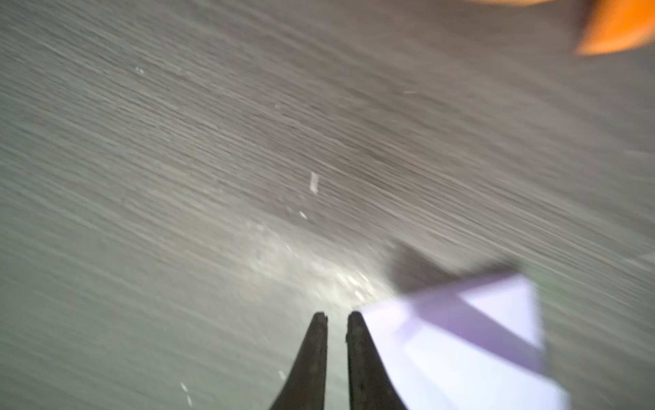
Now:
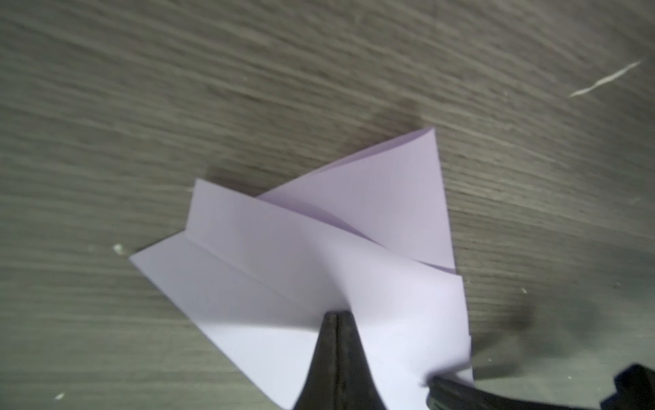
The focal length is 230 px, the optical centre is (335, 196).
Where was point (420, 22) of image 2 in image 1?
[534, 219]
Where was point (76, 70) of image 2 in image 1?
[381, 219]
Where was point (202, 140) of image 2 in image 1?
[417, 253]
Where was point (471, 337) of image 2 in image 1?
out of view
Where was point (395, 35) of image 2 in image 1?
[520, 222]
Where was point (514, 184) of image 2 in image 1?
[588, 308]
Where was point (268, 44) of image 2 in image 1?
[460, 219]
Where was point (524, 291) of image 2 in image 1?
[601, 395]
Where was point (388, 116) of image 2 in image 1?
[511, 256]
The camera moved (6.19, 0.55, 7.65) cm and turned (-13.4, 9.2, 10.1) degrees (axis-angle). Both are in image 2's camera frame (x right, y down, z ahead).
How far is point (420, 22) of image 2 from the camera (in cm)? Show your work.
Same point in image 1: (534, 219)
Lens distortion: small, but non-square pixels can throw off triangulation
Estimated depth ≈ 5.8 cm
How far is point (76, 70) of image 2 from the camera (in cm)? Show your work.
Same point in image 1: (381, 219)
Lens distortion: small, but non-square pixels can throw off triangulation
Estimated depth ≈ 5.1 cm
